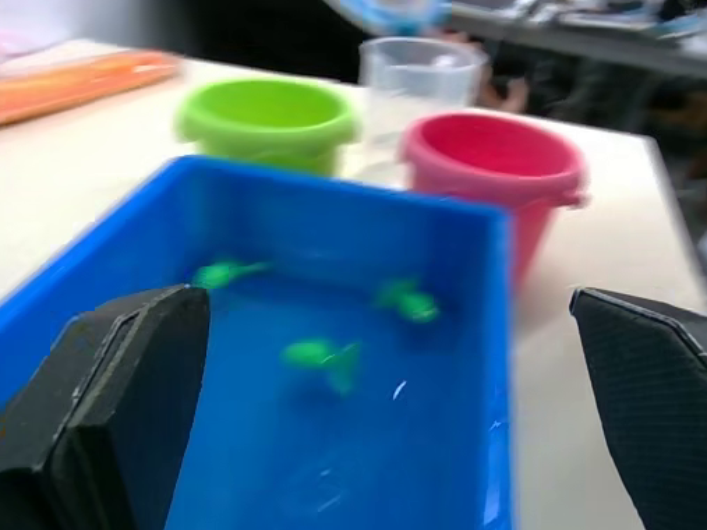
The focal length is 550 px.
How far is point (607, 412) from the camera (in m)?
0.089
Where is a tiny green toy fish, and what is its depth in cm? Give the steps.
Location: (317, 354)
Opposite edges: (285, 360), (354, 370)
Apparent size = √((354 − 285)² + (370 − 360)²) = 70 px
Real size ≈ 3.6 cm
Distance = focal length × real size ÷ apparent size = 550 × 3.6 ÷ 70 = 28.3 cm
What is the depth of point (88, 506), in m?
0.061
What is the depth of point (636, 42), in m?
1.044
